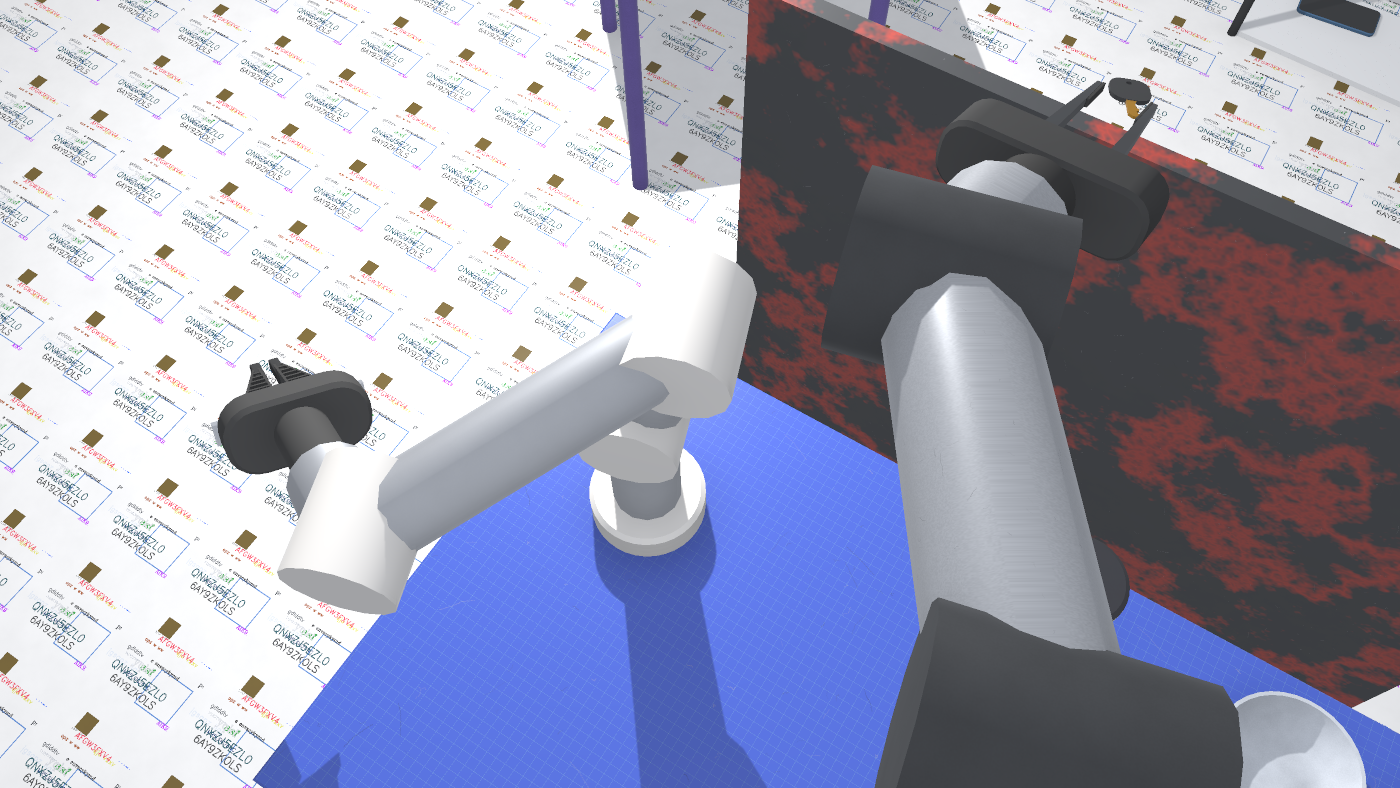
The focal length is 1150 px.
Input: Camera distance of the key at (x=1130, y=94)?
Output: Approx. 76.0 centimetres
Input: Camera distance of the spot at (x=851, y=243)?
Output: Approx. 56.8 centimetres
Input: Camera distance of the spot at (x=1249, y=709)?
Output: Approx. 90.5 centimetres
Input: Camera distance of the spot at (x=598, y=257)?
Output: Approx. 192.7 centimetres
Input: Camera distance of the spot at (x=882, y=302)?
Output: Approx. 57.0 centimetres
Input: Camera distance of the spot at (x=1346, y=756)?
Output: Approx. 88.5 centimetres
